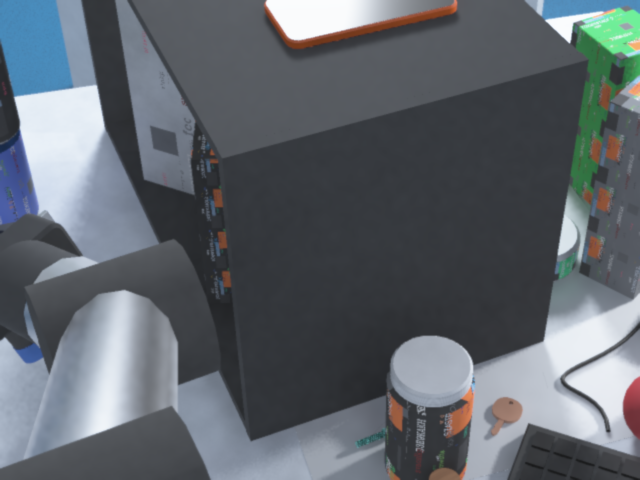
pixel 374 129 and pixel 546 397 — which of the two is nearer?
pixel 374 129

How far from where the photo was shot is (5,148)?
1148mm

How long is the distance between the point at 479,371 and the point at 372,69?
12.98 inches

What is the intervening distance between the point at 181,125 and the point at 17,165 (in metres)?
0.17

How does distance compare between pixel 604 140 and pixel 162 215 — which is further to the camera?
pixel 162 215

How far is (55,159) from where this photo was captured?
4.286ft

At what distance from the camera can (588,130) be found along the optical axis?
118.5cm

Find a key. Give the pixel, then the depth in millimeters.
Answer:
[505, 412], 1019 millimeters

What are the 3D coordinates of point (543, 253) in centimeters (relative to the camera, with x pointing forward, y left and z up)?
(100.2, -19.3, -1.2)

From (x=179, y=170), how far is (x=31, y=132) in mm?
230

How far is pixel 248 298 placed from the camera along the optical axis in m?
0.89

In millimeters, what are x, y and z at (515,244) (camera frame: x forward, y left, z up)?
(979, -165, -4)

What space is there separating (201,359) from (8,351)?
1.324 ft

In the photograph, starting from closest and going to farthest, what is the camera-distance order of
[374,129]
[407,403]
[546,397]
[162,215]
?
[374,129], [407,403], [546,397], [162,215]

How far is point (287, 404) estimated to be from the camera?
99.4cm

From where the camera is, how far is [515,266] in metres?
1.00

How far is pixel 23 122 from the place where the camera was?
1.36m

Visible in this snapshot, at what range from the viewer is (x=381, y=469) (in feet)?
3.22
